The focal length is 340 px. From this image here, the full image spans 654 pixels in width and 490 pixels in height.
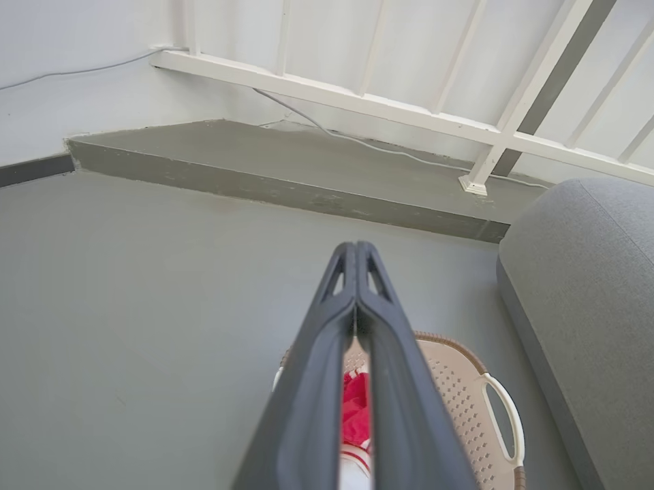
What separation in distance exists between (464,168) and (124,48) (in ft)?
3.089

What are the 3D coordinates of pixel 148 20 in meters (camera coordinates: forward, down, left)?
(0.658, -0.455, 0.362)

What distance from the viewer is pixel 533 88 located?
74.1cm

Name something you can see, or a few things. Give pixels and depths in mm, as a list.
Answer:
- basket (460, 382): 472 mm

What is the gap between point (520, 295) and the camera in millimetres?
604

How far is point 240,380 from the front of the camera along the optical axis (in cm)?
51.5

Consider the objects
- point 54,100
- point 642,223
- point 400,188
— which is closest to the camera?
point 642,223

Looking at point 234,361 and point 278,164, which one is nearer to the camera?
point 234,361

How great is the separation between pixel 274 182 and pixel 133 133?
35.1 cm

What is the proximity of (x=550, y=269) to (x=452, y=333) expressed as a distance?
217 millimetres

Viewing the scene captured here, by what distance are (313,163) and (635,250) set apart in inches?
26.20

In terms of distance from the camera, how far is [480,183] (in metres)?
0.927

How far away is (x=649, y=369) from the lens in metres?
0.368

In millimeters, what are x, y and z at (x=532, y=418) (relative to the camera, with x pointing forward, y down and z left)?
(547, 296, -348)

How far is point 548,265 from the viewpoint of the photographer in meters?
0.547

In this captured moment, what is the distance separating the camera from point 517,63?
0.905 m

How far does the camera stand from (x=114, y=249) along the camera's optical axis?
2.076ft

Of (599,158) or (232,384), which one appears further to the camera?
(599,158)
